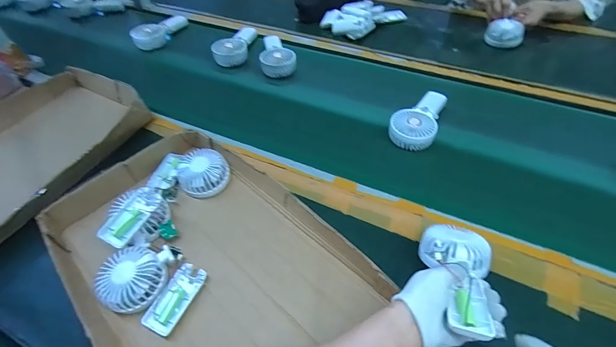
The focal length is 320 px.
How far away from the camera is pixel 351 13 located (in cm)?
96.5

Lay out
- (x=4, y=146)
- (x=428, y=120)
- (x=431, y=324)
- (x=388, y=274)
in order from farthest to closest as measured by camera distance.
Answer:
(x=4, y=146), (x=428, y=120), (x=388, y=274), (x=431, y=324)

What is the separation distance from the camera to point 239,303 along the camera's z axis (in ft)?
1.545

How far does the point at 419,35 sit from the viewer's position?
101.0cm

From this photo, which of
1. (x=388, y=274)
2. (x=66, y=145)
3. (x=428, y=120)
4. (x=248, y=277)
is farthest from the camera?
(x=66, y=145)

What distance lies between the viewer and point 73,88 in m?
0.781

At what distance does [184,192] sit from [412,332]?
1.407 feet

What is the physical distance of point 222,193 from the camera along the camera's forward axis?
58.0 centimetres

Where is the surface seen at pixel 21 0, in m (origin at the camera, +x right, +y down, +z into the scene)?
(-1.022, -0.616, 1.148)

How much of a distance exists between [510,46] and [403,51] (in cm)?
29.7

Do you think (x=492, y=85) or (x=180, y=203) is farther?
(x=492, y=85)

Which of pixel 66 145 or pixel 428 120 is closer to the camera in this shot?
pixel 428 120

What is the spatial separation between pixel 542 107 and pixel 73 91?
3.473 feet

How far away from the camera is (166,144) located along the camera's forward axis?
61.7cm

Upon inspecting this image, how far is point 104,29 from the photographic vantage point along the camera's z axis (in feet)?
3.814

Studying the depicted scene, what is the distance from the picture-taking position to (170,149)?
62.8 centimetres

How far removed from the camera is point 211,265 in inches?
19.61

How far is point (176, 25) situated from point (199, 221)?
2.342ft

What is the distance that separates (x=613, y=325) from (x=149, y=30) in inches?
46.02

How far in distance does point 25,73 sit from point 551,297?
126.0 cm

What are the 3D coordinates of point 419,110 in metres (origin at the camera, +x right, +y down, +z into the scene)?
(0.232, -0.130, 0.668)

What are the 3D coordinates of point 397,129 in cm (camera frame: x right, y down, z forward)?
(17.5, -8.7, 63.1)

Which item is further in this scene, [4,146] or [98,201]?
[4,146]
